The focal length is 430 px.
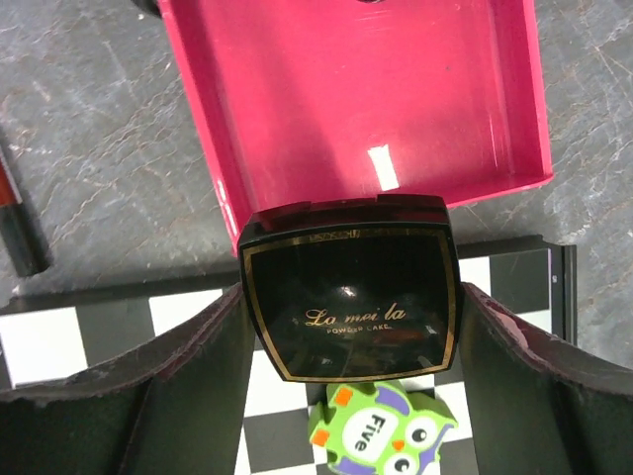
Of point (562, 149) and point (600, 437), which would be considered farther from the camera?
point (562, 149)

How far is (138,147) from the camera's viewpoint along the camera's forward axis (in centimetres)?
24.7

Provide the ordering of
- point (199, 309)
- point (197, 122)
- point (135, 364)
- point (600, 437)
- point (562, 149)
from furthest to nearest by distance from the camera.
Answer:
point (562, 149) → point (199, 309) → point (197, 122) → point (135, 364) → point (600, 437)

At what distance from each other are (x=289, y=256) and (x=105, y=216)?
16.9cm

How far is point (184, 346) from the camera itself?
0.093 m

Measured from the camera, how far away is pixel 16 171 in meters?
0.248

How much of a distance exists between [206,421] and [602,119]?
11.06 inches

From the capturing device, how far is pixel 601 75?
246 mm

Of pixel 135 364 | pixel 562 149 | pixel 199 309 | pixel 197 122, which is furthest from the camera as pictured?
pixel 562 149

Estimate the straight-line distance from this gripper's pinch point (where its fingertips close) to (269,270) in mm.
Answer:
36

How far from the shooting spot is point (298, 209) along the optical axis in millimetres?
134

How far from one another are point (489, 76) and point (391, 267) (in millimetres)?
168

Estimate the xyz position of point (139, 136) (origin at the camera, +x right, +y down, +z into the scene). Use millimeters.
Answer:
(-96, -56, 246)

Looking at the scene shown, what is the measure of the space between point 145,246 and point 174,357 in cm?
18.3

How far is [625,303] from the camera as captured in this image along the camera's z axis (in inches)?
10.61

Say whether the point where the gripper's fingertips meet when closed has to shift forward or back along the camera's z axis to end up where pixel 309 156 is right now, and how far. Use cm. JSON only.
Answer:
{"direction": "forward", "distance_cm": 9.2}

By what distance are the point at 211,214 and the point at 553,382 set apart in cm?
21.5

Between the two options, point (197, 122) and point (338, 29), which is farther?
point (338, 29)

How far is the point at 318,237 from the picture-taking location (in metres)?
0.123

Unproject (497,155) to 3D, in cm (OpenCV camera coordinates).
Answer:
(10.7, -4.8, 24.2)

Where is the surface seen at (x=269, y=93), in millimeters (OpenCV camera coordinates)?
(-24, -77, 232)

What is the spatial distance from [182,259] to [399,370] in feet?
0.535

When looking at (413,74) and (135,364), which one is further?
(413,74)

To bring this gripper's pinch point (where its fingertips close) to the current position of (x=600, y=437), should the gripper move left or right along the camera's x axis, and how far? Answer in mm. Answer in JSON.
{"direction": "right", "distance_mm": 23}

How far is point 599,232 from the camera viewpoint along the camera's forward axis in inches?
10.29

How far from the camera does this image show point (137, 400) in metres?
0.067

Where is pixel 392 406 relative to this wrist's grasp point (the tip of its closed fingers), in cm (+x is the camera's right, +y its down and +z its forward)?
(2.4, 6.7, 6.6)
